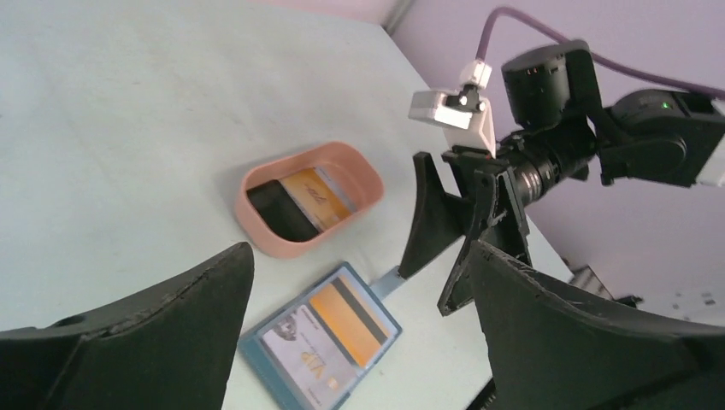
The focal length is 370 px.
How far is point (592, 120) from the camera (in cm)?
30.4
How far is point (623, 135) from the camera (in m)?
0.295
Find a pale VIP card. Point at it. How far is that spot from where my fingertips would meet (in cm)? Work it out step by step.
Where the fingertips would meet: at (360, 250), depth: about 14.9 cm
Pale VIP card: at (321, 371), depth: about 33.9 cm
Forward = object depth - fingertip depth = 33.9 - 14.9 = 19.0 cm
Right of the fingertips: about -3.8 cm
Down from the fingertips: about 13.5 cm
Total distance = sqrt(forward^2 + right^2 + down^2) = sqrt(19.0^2 + (-3.8)^2 + 13.5^2) = 23.6 cm
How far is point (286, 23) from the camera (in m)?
0.664
